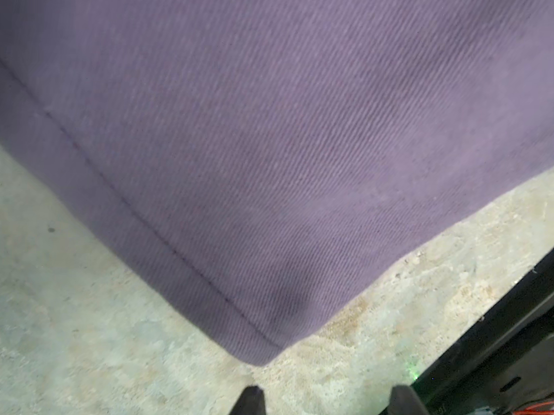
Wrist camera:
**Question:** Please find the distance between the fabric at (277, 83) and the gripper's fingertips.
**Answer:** about 8.5 cm

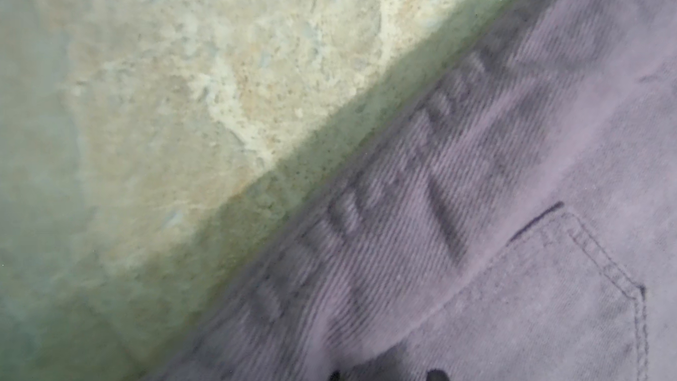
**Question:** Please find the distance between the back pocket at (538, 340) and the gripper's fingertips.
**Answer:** about 5.8 cm

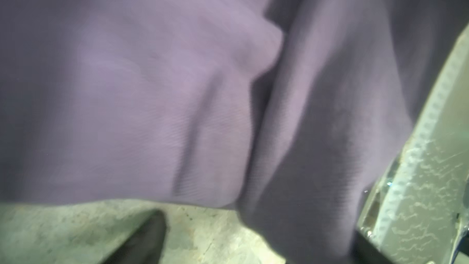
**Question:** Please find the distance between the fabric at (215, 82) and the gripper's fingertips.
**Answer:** about 6.8 cm

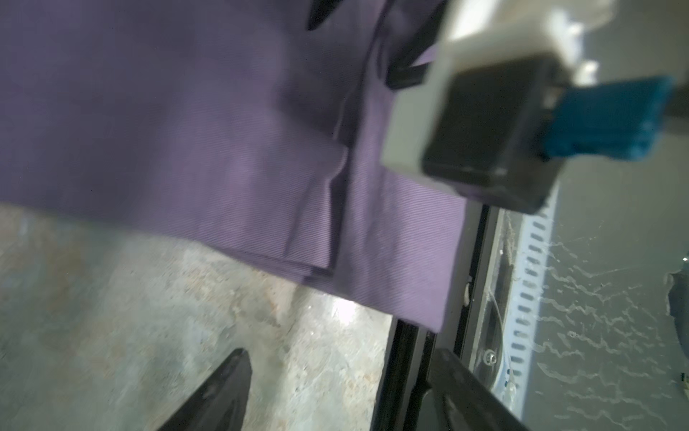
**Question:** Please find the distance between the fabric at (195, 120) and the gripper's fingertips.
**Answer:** about 14.4 cm

